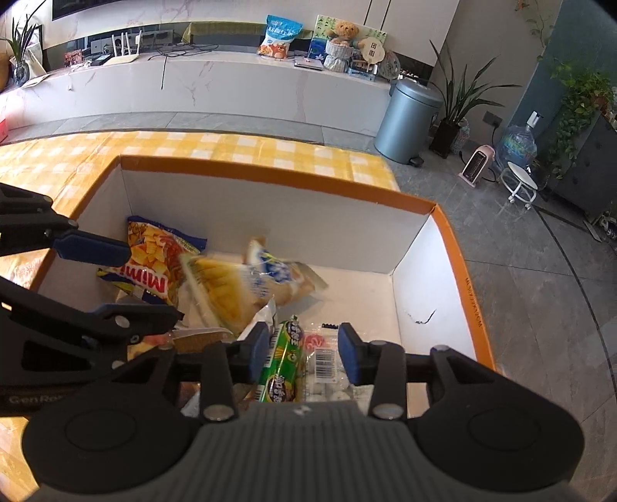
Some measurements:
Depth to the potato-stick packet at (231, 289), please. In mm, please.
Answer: Roughly 210 mm.
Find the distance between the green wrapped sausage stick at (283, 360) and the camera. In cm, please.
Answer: Roughly 18.9 cm.
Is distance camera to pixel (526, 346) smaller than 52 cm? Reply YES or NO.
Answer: NO.
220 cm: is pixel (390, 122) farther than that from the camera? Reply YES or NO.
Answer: NO.
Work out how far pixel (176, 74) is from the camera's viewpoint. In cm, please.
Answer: Roughly 109.9 cm.
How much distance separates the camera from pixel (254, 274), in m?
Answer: Roughly 0.210 m.
